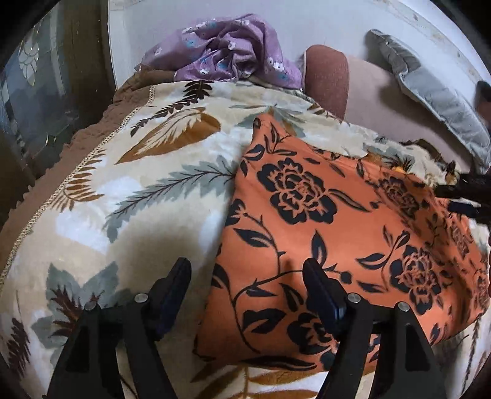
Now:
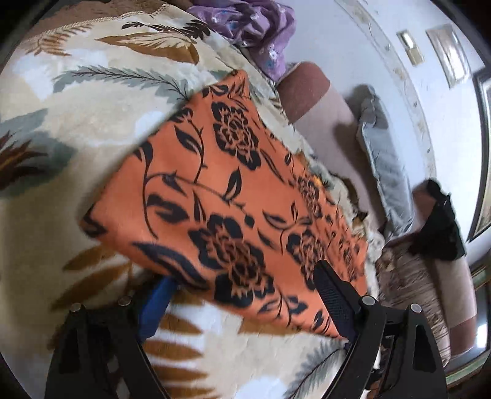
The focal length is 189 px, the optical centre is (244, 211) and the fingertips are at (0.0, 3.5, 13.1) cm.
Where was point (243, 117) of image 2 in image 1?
[294, 165]
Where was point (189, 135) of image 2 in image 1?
[252, 230]
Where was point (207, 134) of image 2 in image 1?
[269, 216]
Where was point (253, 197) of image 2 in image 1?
[342, 251]
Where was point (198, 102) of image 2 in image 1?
[243, 185]
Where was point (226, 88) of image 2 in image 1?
[261, 147]
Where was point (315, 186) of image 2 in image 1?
[397, 179]
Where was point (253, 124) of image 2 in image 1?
[308, 164]
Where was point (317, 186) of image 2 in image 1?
[399, 177]
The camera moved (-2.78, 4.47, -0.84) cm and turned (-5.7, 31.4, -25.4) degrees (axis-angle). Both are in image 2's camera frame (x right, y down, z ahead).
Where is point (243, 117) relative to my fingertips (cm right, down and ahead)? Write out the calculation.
Same point in image 1: (294, 165)
Lens distortion: too large to triangulate
Estimated depth ≈ 19.4 cm
Right of the camera ≈ -0.2 cm
Down from the camera ≈ -10.6 cm
Offset = (right, down, depth) − fingertips = (-0.2, -10.6, 19.4) − (0.0, 3.5, 13.1) = (-0.2, -14.1, 6.3) cm
If I closed now, would that point be between the fingertips? no
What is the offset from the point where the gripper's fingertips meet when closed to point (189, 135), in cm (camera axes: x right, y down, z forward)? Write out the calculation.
Same point in image 1: (252, 230)
Lens distortion: too large to triangulate
Estimated depth ≈ 13.0 cm
Right of the camera ≈ -4.2 cm
Down from the camera ≈ -5.7 cm
Offset = (right, down, depth) − fingertips = (-4.2, -5.7, 13.0) − (0.0, 3.5, 13.1) = (-4.2, -9.2, -0.1) cm
If I closed now, would that point be between the fingertips? no
